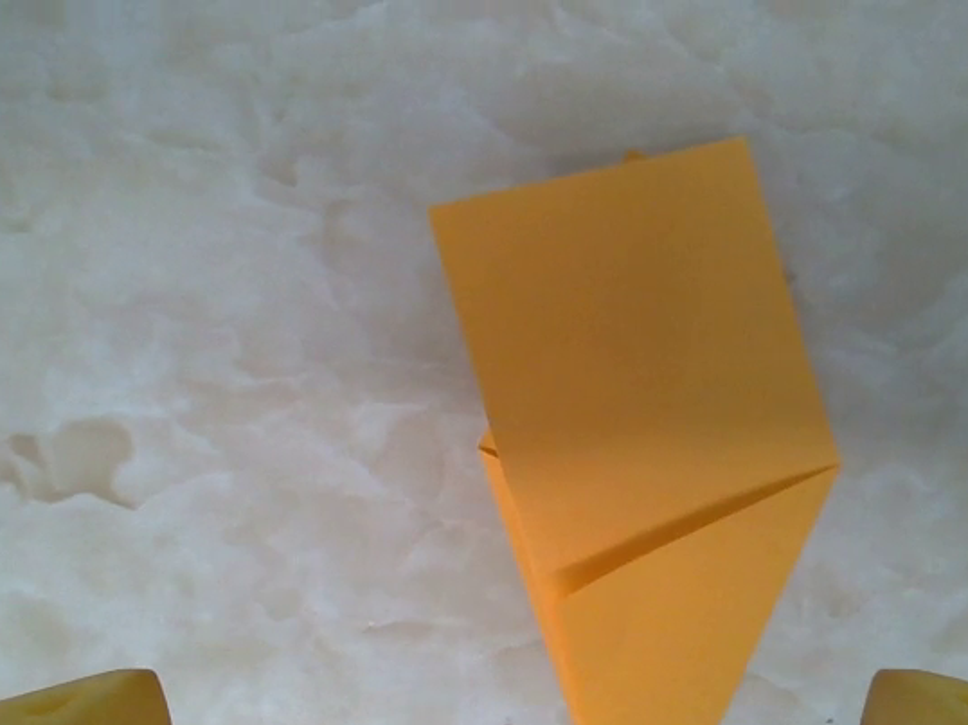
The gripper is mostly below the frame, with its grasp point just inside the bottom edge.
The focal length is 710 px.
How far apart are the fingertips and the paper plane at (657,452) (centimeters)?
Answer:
10.9 cm
